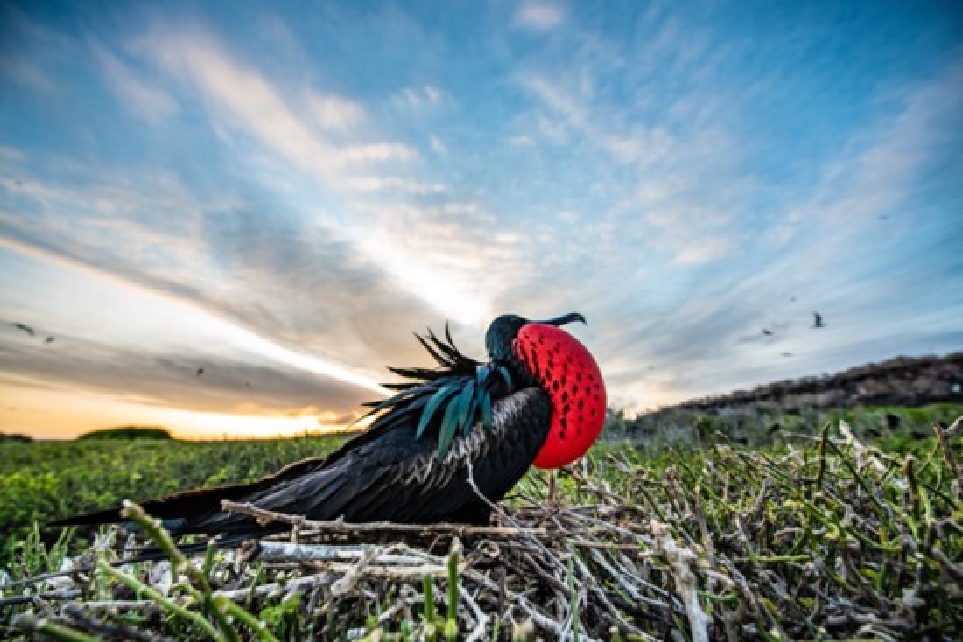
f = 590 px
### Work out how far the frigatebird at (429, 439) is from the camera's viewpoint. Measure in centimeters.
90.5 centimeters

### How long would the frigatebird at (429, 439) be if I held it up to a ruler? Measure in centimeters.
85.0 centimeters

